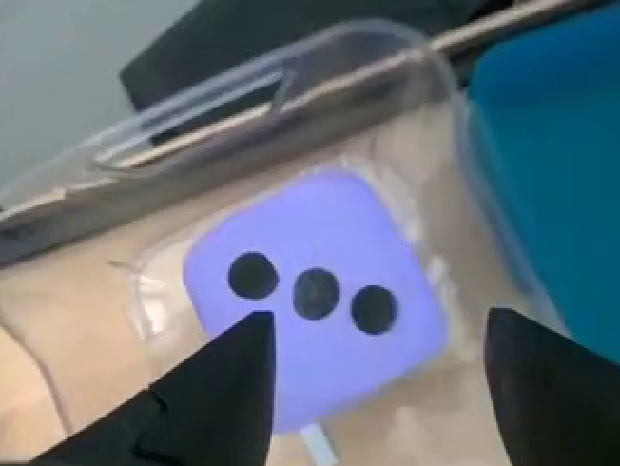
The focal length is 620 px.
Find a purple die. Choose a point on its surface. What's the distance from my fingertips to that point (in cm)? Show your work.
Where the fingertips would meet: at (375, 330), depth ~ 11.0 cm
Purple die: at (307, 257), depth ~ 21.2 cm
Ahead = object depth - fingertip depth = 21.2 - 11.0 = 10.2 cm
Right of the fingertips ~ -1.4 cm
Down from the fingertips ~ -0.7 cm
Straight-line distance = sqrt(ahead**2 + right**2 + down**2) = sqrt(10.2**2 + (-1.4)**2 + (-0.7)**2) = 10.3 cm
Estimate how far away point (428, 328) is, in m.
0.21
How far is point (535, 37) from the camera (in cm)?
24.4
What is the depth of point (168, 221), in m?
0.30
